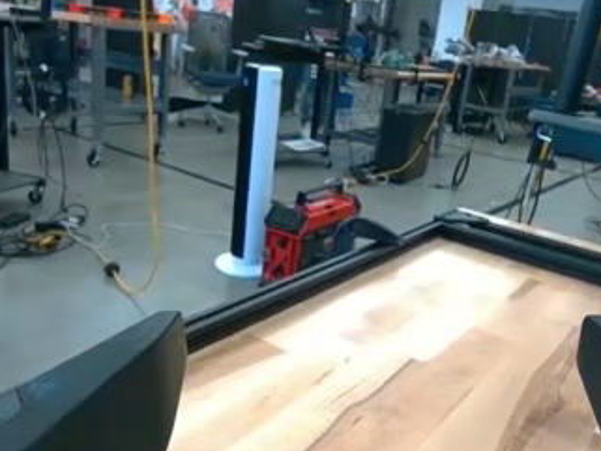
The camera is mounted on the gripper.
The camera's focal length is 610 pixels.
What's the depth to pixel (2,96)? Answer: The depth is 313.1 centimetres.
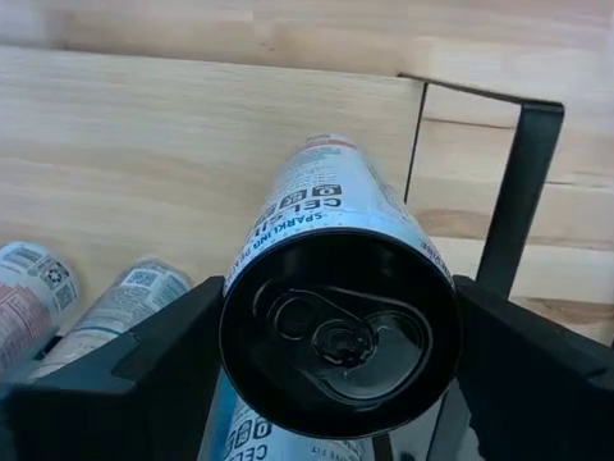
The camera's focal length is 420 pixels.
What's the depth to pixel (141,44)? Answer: The depth is 26.9 centimetres.
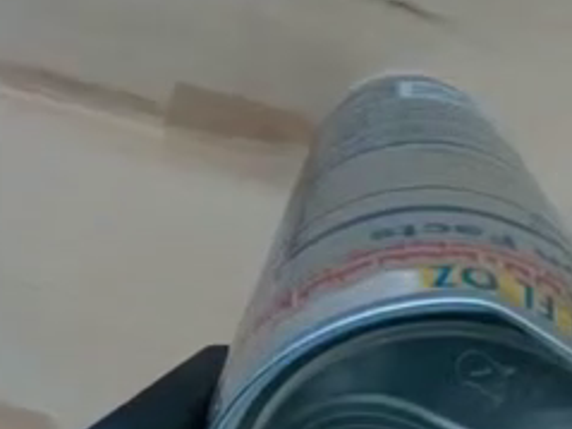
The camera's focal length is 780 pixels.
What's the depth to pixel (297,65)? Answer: The depth is 20.0 centimetres.
